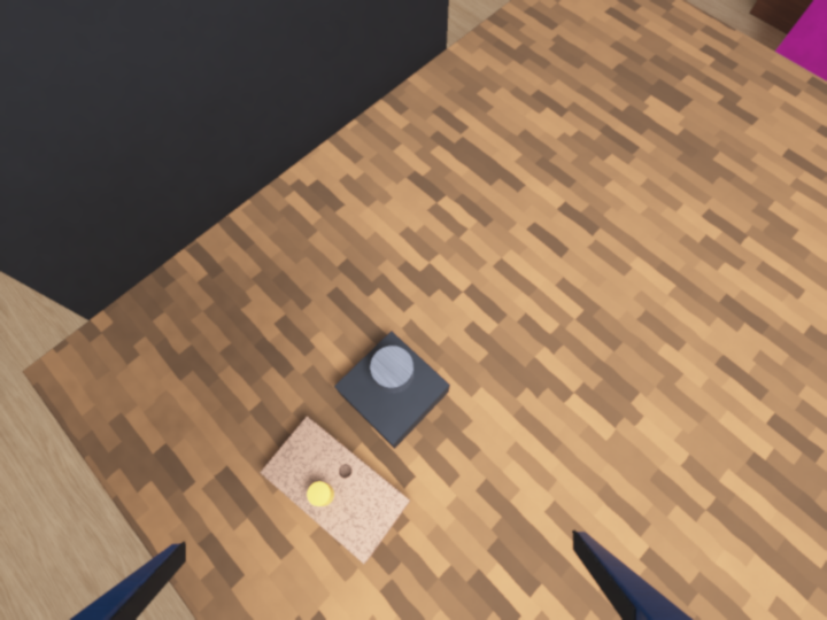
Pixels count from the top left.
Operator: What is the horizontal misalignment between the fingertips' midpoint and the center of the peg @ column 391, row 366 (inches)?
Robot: 5 in
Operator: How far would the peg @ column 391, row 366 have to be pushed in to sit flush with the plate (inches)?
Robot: 1 in
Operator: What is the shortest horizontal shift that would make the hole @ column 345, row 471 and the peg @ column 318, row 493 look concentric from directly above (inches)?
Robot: 1 in
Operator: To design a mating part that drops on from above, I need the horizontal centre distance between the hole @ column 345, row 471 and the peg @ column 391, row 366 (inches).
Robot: 3 in
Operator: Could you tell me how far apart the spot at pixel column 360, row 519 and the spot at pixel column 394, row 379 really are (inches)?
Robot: 4 in
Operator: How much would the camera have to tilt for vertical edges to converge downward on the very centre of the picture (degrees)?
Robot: 22 deg
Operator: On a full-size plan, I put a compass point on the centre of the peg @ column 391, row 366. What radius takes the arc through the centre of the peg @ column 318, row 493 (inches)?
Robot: 4 in
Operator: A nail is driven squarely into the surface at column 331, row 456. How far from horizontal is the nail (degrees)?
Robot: 90 deg
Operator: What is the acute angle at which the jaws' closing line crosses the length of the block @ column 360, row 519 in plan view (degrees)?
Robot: 39 deg
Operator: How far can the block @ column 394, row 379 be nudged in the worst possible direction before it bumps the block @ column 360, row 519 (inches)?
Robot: 1 in
